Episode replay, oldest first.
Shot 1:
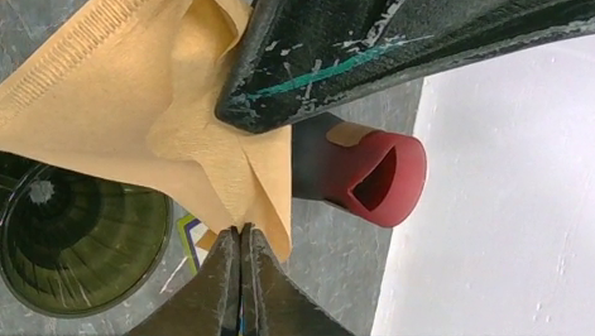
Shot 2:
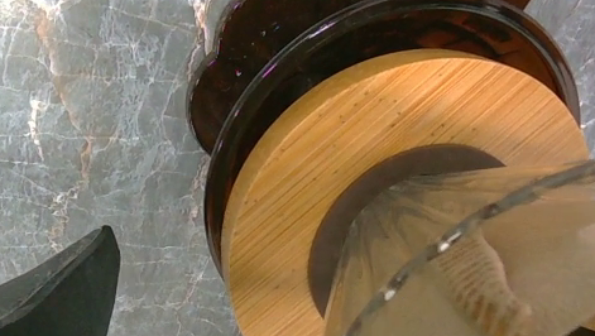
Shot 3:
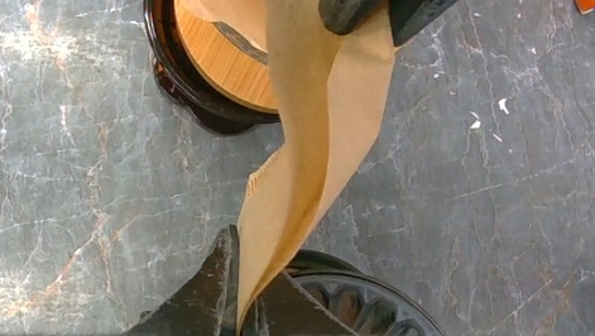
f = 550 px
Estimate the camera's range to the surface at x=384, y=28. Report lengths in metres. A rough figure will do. 0.10 metres
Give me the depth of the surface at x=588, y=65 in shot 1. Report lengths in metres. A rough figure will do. 0.56 metres
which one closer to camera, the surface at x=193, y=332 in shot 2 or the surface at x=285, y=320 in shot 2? the surface at x=285, y=320 in shot 2
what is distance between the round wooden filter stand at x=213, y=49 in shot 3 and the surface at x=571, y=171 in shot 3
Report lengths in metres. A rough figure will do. 0.28 metres
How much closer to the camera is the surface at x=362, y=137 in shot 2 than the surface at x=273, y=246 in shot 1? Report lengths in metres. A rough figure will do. 0.02 metres
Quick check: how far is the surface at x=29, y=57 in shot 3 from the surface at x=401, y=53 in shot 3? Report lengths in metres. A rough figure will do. 0.23 metres
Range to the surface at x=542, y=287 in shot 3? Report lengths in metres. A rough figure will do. 0.38 metres
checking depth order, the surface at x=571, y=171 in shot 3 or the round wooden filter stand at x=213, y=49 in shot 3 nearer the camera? the round wooden filter stand at x=213, y=49 in shot 3
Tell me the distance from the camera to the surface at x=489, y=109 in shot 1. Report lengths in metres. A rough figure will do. 0.63 metres
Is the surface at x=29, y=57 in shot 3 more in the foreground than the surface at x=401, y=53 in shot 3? yes
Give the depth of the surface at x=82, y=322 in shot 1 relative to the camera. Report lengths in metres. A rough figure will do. 0.40 metres
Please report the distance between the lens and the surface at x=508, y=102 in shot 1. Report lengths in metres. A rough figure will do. 0.62 metres
